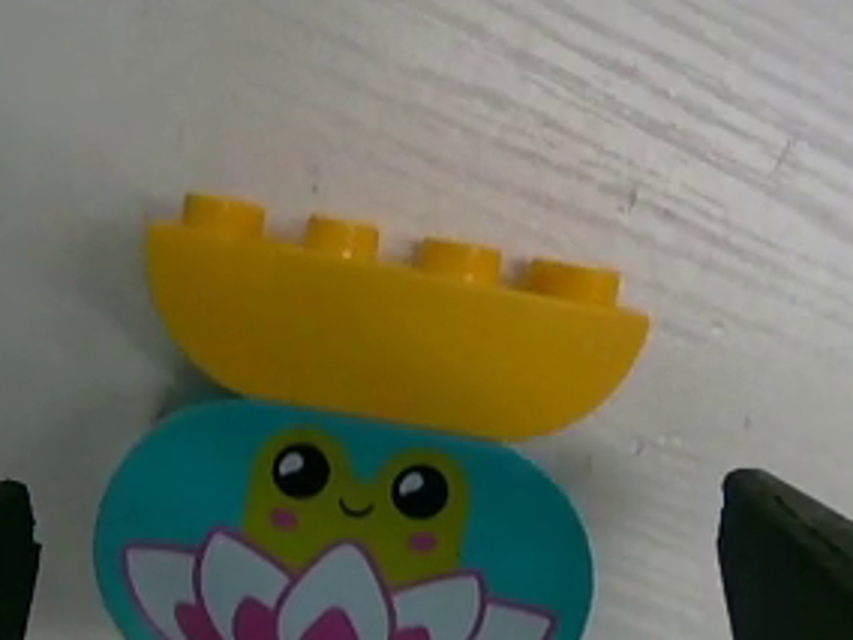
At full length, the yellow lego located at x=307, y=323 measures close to 60 mm.
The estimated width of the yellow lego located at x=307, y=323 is 19 mm.
